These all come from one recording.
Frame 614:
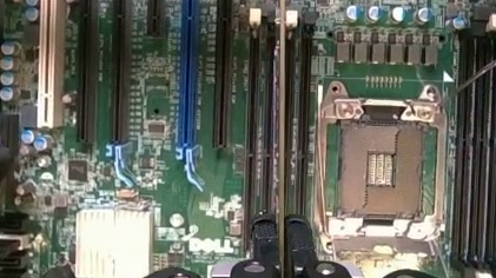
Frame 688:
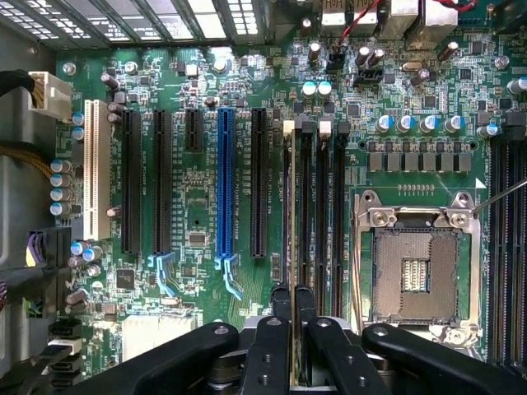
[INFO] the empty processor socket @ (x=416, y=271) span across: 4.9 cm
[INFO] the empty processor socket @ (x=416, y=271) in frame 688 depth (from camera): 19.6 cm
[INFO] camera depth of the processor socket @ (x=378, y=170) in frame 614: 27.6 cm
